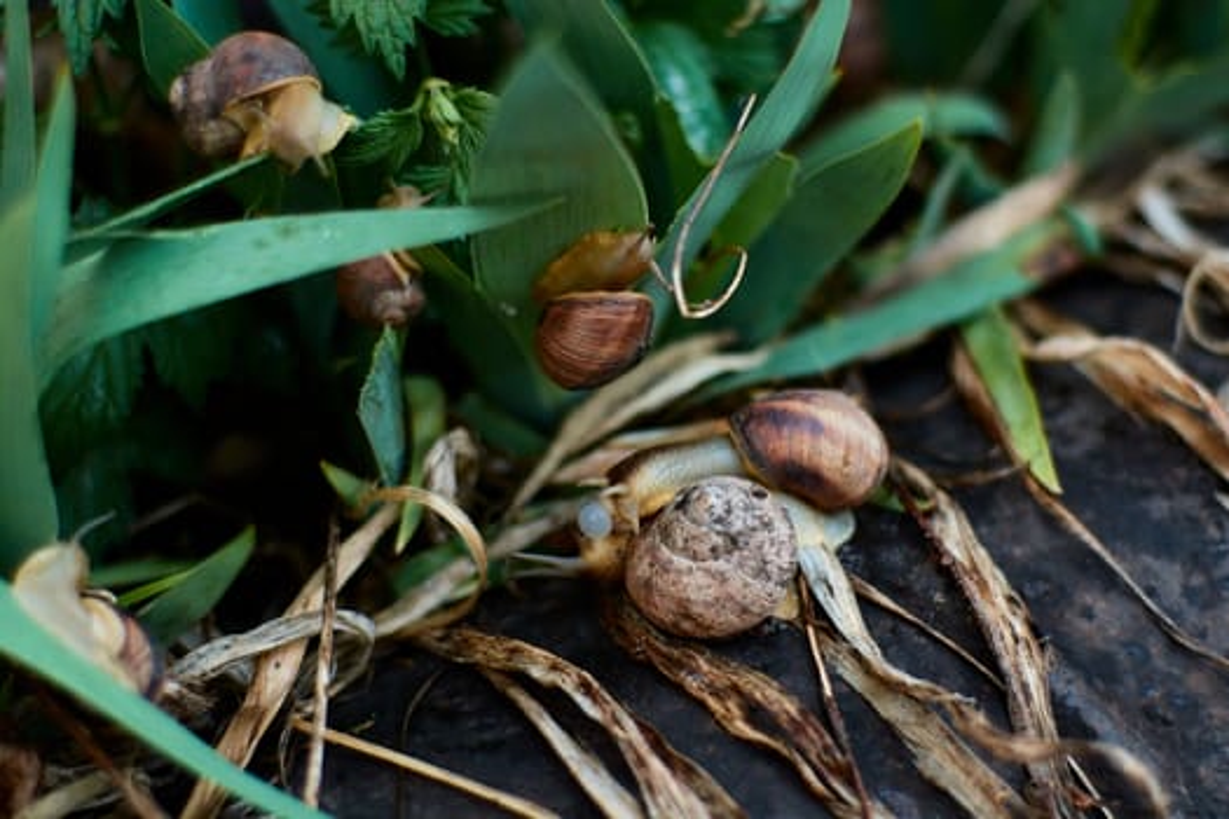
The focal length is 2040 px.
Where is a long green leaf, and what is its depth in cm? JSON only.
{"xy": [235, 265], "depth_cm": 39.4}
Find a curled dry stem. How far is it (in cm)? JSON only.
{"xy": [687, 237], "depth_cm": 43.7}
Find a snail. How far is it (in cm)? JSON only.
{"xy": [747, 448], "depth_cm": 44.5}
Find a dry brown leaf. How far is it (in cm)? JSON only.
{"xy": [633, 401], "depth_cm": 47.4}
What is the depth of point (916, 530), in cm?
45.7
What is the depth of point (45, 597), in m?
0.371
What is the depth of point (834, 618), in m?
0.426
